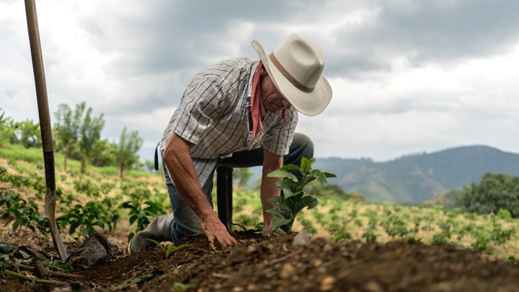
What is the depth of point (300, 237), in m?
1.941
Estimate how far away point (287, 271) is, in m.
1.494
